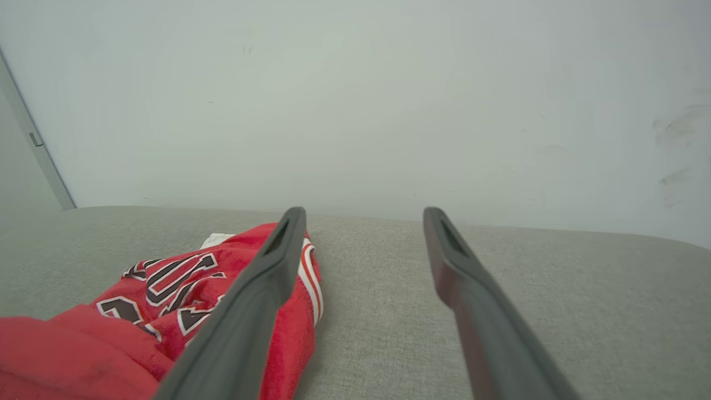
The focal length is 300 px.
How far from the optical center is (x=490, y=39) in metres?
0.453

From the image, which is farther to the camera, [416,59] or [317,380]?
[416,59]

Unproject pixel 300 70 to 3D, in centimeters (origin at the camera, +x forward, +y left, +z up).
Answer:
(53.8, 9.9, 23.4)

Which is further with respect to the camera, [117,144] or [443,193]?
[117,144]

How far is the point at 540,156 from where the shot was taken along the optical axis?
50.5 cm

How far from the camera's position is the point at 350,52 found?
50.6 centimetres

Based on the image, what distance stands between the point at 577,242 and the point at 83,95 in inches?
39.26

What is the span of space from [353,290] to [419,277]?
0.069 meters

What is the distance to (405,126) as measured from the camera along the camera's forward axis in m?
0.536

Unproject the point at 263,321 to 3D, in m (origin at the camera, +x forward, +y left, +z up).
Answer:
(0.073, 0.022, -0.030)

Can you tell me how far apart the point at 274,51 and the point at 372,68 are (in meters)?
0.181

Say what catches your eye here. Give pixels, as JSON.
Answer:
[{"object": "garment", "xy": [155, 305]}]

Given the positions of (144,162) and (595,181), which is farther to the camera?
(144,162)

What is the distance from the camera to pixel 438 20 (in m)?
0.459

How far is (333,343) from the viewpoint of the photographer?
237 millimetres

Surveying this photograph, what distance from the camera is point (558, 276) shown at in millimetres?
295

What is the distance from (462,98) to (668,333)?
398 mm

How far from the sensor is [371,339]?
9.38 inches
